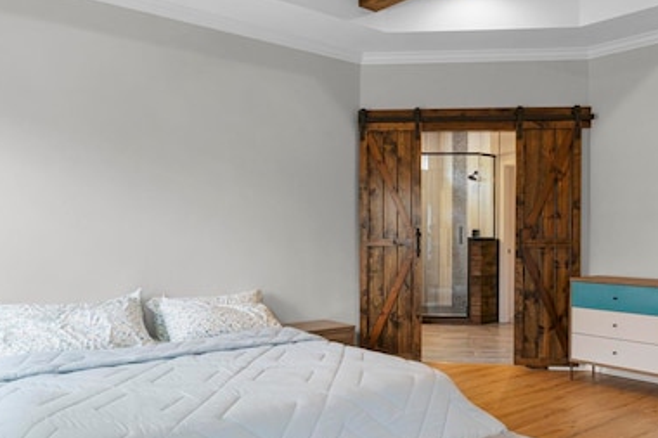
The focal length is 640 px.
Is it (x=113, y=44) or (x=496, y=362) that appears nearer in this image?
(x=113, y=44)

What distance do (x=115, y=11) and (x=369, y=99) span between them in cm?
224

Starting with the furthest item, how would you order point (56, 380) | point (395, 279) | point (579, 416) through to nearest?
point (395, 279) > point (579, 416) > point (56, 380)

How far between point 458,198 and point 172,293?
15.5ft

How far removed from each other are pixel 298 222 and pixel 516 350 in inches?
87.2

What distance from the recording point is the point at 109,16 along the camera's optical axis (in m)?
4.34

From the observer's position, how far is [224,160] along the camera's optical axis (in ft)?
15.9

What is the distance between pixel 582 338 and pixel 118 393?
372 centimetres

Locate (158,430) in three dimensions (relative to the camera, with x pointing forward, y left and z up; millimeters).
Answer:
(2331, 610, -761)

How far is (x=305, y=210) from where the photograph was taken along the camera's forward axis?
5316mm

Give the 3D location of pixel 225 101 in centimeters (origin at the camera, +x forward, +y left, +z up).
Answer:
(487, 76, 87)

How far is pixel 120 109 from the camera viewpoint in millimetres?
4379

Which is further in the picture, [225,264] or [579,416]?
[225,264]

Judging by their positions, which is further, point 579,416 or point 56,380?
point 579,416

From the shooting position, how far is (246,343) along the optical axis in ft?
12.1

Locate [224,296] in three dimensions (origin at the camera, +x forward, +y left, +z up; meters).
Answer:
(4.57, 0.73, -0.55)

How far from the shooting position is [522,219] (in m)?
5.54

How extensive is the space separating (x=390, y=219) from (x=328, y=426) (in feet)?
10.4

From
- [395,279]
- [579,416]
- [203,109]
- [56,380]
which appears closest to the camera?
[56,380]

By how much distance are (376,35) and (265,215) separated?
66.0 inches

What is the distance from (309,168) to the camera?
5.35 meters

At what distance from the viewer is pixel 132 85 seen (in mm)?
4431

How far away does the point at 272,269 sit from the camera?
508 centimetres
